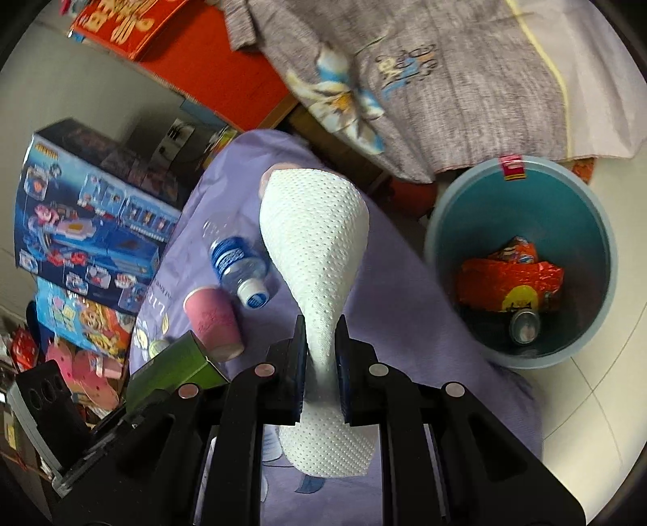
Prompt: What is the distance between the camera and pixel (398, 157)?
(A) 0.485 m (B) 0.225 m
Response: A

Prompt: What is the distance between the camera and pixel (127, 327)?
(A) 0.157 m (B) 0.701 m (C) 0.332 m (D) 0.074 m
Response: B

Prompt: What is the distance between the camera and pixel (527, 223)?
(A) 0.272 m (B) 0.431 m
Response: A

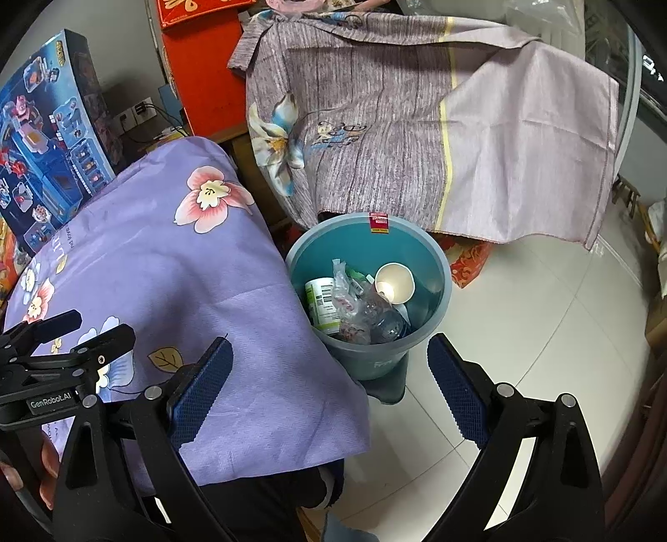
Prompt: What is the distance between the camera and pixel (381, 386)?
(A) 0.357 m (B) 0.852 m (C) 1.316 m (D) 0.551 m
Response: D

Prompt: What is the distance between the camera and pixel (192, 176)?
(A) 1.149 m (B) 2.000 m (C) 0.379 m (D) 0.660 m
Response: C

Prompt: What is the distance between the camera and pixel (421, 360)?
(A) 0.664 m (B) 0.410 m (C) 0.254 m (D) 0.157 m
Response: A

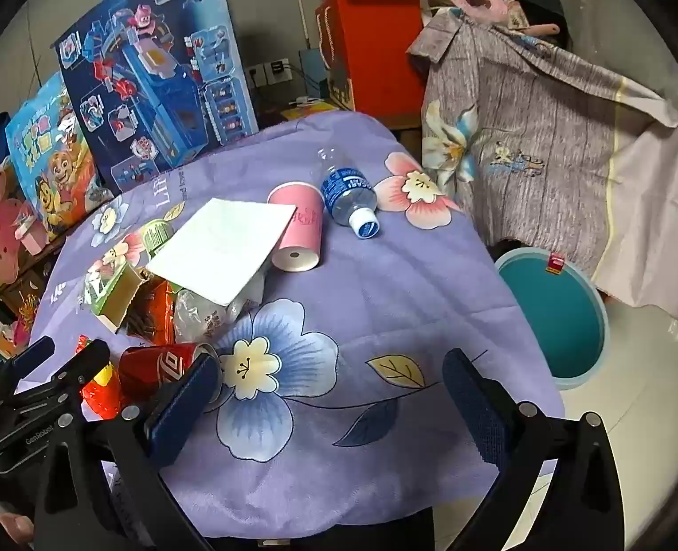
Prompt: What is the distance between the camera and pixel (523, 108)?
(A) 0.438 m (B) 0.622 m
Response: A

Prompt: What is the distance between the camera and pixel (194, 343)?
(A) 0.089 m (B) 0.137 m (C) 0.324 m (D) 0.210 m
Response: D

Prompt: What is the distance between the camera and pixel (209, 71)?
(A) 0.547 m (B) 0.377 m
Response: B

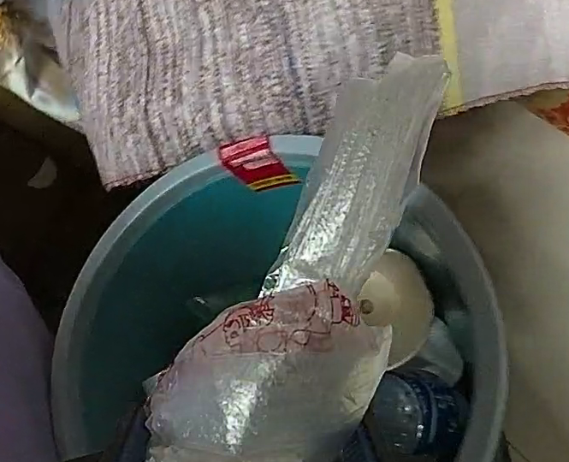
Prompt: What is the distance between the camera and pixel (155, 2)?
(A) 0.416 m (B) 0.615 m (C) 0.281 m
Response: C

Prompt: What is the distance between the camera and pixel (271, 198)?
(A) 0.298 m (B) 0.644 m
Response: A

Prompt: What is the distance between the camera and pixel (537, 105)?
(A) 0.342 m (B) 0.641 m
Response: B

